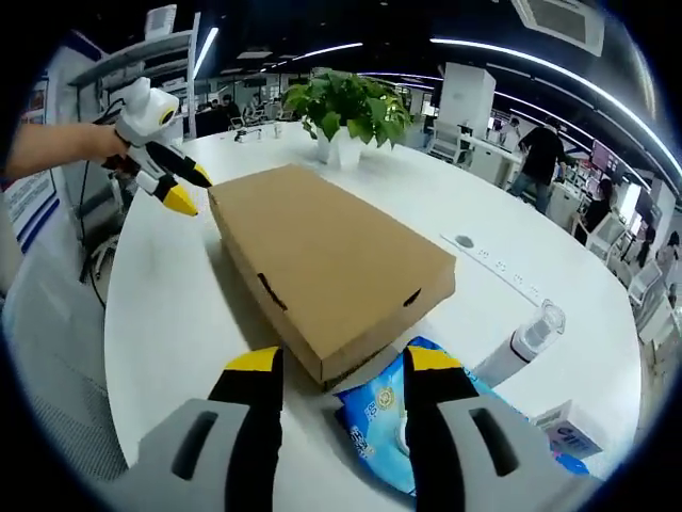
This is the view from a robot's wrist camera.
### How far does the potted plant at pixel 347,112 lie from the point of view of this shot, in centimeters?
51 centimeters

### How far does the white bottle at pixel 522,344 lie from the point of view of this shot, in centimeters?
12 centimeters

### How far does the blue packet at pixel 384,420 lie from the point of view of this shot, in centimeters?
13 centimeters

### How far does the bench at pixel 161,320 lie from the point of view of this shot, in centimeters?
20 centimeters

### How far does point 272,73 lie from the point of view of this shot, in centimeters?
471 centimeters

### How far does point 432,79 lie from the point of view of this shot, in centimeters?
429 centimeters

